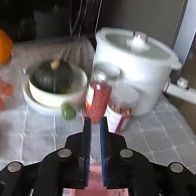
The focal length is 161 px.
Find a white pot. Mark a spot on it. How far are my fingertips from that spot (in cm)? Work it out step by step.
Where the fingertips would meet: pixel (96, 124), depth ≈ 13.1 cm
White pot: pixel (136, 68), depth ≈ 34.8 cm
Forward = object depth - fingertip depth = 34.8 - 13.1 = 21.7 cm
Right of the fingertips ≈ 8.8 cm
Down from the fingertips ≈ -6.6 cm
Straight-line distance = √(forward² + right² + down²) = √(21.7² + 8.8² + (-6.6)²) = 24.3 cm
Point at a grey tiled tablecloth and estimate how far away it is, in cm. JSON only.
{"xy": [162, 147], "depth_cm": 36.0}
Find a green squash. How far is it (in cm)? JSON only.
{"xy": [54, 79], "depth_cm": 36.8}
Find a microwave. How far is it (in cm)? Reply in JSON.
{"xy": [29, 0], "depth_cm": 37.9}
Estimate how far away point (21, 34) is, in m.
0.420
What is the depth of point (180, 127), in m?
0.428
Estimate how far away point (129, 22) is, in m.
0.684
